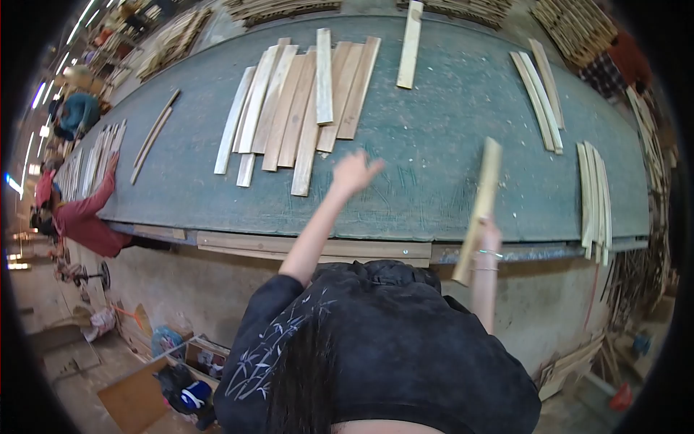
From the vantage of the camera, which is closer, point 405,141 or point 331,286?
point 331,286

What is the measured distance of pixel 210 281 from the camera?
55.14 inches

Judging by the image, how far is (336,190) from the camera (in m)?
0.387

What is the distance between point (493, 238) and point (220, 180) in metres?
0.756

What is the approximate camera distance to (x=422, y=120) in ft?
1.844

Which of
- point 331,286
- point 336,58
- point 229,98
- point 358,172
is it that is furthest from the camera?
point 229,98

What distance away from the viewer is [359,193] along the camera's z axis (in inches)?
22.46

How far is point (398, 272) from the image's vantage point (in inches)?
16.37

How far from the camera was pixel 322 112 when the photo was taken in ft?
1.816

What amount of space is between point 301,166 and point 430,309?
0.476 metres

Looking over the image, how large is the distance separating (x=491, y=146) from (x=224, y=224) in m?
0.794

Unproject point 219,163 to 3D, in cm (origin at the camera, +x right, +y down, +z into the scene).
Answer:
(-40.9, -17.9, 61.4)

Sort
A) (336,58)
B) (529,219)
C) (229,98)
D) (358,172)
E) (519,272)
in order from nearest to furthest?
(358,172) < (529,219) < (336,58) < (229,98) < (519,272)

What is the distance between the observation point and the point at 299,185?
1.865 feet

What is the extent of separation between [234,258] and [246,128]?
1122 millimetres

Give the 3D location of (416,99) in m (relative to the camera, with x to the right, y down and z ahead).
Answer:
(0.205, -0.352, 0.567)

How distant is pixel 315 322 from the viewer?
0.645ft

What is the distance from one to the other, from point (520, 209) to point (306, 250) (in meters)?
0.608

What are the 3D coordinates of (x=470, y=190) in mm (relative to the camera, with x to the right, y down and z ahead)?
(342, -80, 543)

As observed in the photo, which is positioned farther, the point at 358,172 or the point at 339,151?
the point at 339,151

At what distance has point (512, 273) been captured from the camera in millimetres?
1181

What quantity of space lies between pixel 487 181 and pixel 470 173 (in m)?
0.084

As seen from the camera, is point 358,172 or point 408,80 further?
point 408,80
